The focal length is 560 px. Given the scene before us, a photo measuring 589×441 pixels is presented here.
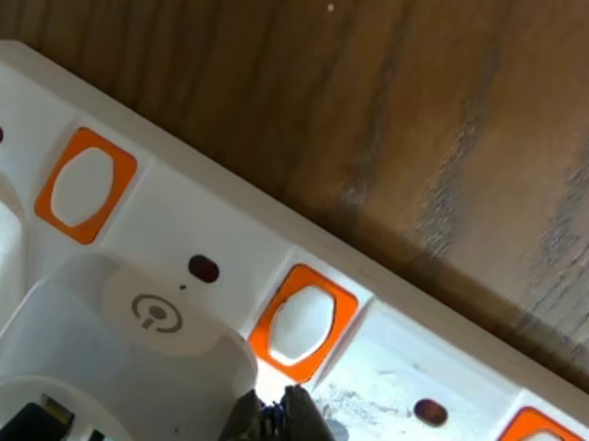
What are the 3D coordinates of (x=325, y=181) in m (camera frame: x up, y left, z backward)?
(0.009, -0.007, -0.132)

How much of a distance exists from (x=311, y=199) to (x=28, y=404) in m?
0.075

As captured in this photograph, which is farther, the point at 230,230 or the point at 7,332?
the point at 230,230

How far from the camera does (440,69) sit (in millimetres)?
120

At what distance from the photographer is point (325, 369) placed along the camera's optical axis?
0.392ft

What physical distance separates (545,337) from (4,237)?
0.125 metres

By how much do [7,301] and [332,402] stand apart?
78mm

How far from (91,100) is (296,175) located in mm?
50

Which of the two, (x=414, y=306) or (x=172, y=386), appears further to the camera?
(x=414, y=306)

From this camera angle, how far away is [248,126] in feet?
0.433

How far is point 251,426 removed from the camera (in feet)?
0.269

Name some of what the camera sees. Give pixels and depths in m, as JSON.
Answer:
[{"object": "strip", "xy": [153, 203], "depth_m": 0.117}, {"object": "orange switch", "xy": [297, 323], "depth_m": 0.118}, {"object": "white adapter", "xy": [121, 378], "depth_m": 0.090}]

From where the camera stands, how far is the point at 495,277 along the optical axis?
0.429 ft

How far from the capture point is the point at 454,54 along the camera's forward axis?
0.118 metres

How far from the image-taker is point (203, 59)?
12.9cm

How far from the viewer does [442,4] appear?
0.116m

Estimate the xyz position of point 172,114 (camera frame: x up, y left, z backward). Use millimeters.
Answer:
(26, 30, -135)

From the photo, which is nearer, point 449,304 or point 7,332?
point 7,332
